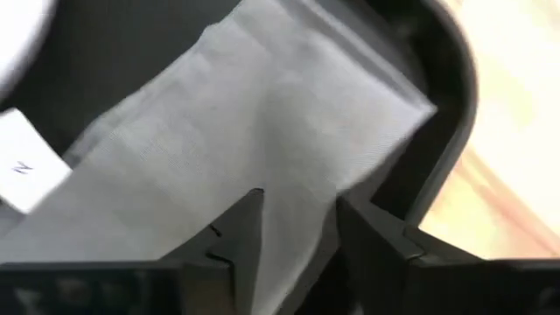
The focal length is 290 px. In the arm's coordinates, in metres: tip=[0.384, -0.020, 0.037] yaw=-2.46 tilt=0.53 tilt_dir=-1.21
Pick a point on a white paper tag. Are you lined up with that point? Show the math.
White paper tag: pixel (33, 170)
Going straight down, the gripper lands at: (280, 203)
Error right in the image: about -0.110 m
Error up in the image: about 0.013 m
Image right, in the arm's axes = (cos(yaw), sin(yaw)) = (cos(-2.46), sin(-2.46)) = (-0.777, -0.630)
Image up, in the arm's axes = (-sin(yaw), cos(yaw)) = (0.630, -0.777)
Move = error right * image right + error up * image up = -0.110 * (-0.777, -0.630) + 0.013 * (0.630, -0.777) = (0.094, 0.059) m
Target = tip + move = (0.384, -0.020) + (0.094, 0.059) = (0.478, 0.039) m
Length of the move = sqrt(0.094^2 + 0.059^2) = 0.111 m
Lined up (within 0.02 m)? 0.111 >= 0.02, so no
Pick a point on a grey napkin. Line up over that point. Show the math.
Grey napkin: pixel (267, 114)
Going straight down, the gripper lands at: (280, 203)
Error right in the image: about -0.008 m
Error up in the image: about 0.049 m
Image right, in the arm's axes = (cos(yaw), sin(yaw)) = (cos(-2.46), sin(-2.46)) = (-0.777, -0.630)
Image up, in the arm's axes = (-sin(yaw), cos(yaw)) = (0.630, -0.777)
Move = error right * image right + error up * image up = -0.008 * (-0.777, -0.630) + 0.049 * (0.630, -0.777) = (0.037, -0.033) m
Target = tip + move = (0.384, -0.020) + (0.037, -0.033) = (0.421, -0.053) m
Length of the move = sqrt(0.037^2 + (-0.033)^2) = 0.050 m
Lined up already (within 0.02 m)? 0.050 >= 0.02, so no
